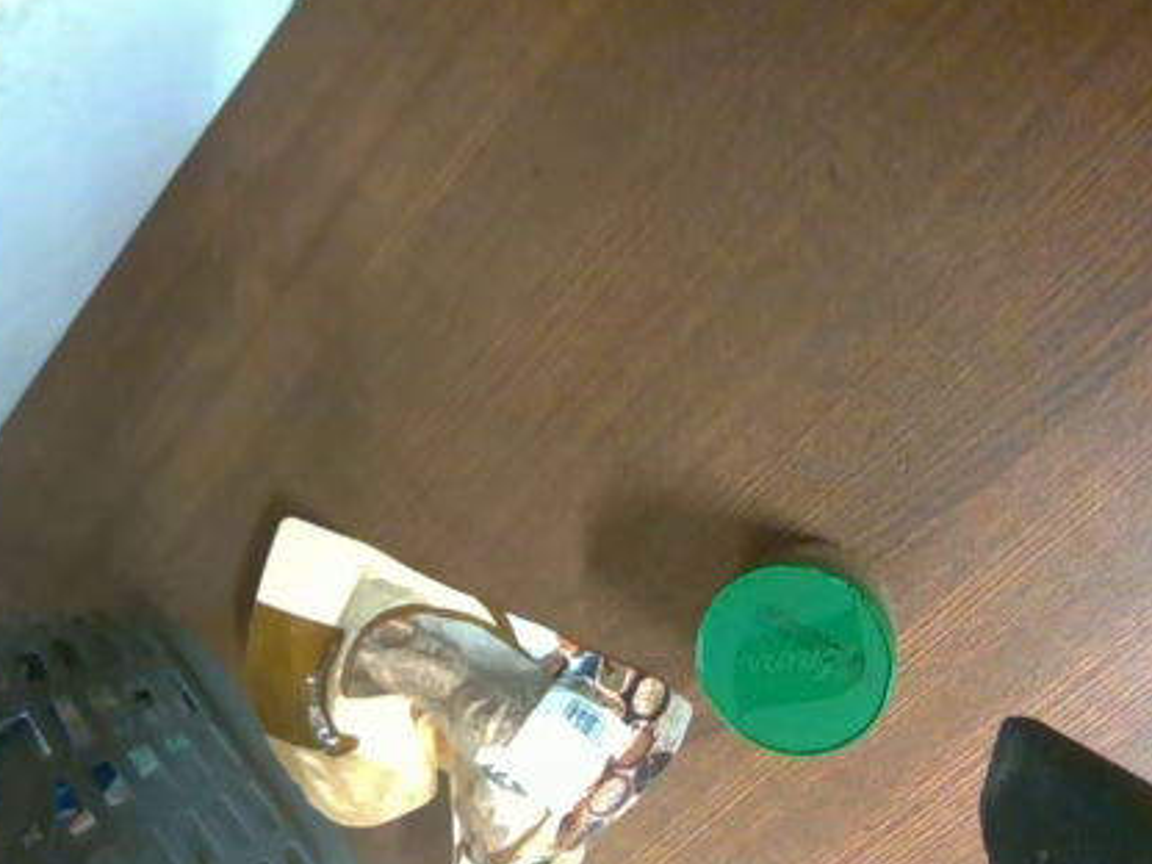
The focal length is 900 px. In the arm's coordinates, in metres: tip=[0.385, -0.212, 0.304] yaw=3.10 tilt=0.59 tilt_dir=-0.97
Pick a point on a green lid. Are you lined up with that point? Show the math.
Green lid: pixel (796, 649)
Going straight down, the gripper lands at: (778, 560)
Gap right in the picture: about 0.006 m
Gap up in the picture: about -0.029 m
Picture right, in the arm's axes = (cos(yaw), sin(yaw)) = (cos(3.10), sin(3.10)) = (-0.999, 0.042)
Picture up, in the arm's axes = (-sin(yaw), cos(yaw)) = (-0.042, -0.999)
Move = gap right * picture right + gap up * picture up = 0.006 * (-0.999, 0.042) + (-0.029) * (-0.042, -0.999) = (-0.005, 0.029) m
Target = tip + move = (0.385, -0.212) + (-0.005, 0.029) = (0.380, -0.183) m
Length of the move = sqrt((-0.005)^2 + 0.029^2) = 0.029 m
Lined up (within 0.02 m)? 0.029 >= 0.02, so no
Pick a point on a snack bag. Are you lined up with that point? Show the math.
Snack bag: pixel (408, 685)
Going straight down, the gripper lands at: (778, 560)
Gap right in the picture: about -0.171 m
Gap up in the picture: about -0.070 m
Picture right, in the arm's axes = (cos(yaw), sin(yaw)) = (cos(3.10), sin(3.10)) = (-0.999, 0.042)
Picture up, in the arm's axes = (-sin(yaw), cos(yaw)) = (-0.042, -0.999)
Move = gap right * picture right + gap up * picture up = -0.171 * (-0.999, 0.042) + (-0.070) * (-0.042, -0.999) = (0.174, 0.063) m
Target = tip + move = (0.385, -0.212) + (0.174, 0.063) = (0.559, -0.149) m
Length of the move = sqrt(0.174^2 + 0.063^2) = 0.185 m
Lined up (within 0.02 m)? 0.185 >= 0.02, so no
